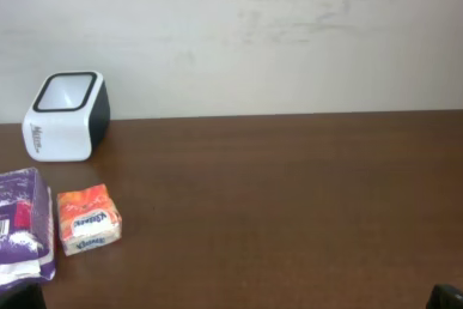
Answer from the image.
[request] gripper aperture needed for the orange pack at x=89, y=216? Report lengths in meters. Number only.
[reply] 0.052
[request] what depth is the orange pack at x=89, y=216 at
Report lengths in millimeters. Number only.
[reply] 369
